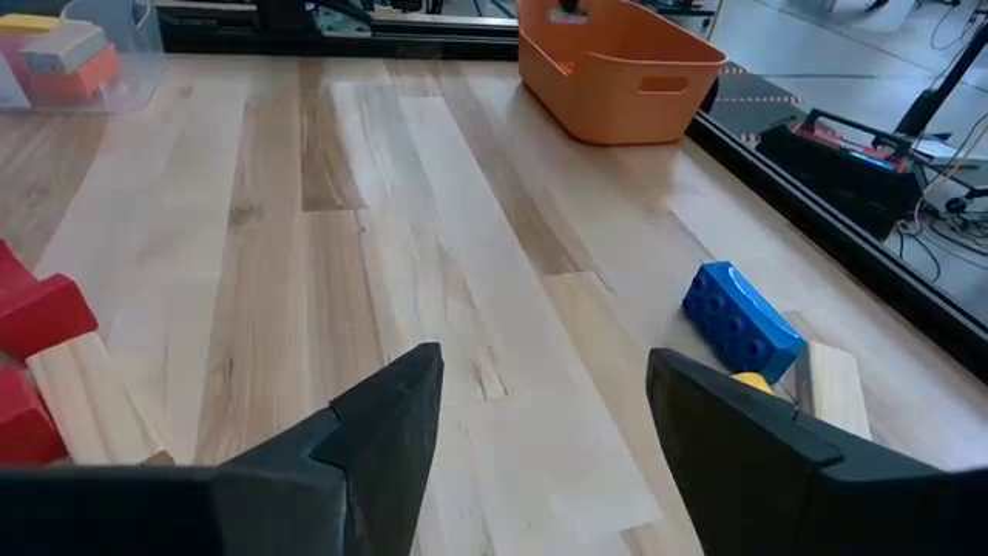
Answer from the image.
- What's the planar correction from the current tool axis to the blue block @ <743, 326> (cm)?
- Move the gripper 11.5 cm right and 5.7 cm down.
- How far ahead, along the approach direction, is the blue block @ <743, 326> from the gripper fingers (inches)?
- It's 5.5 in.
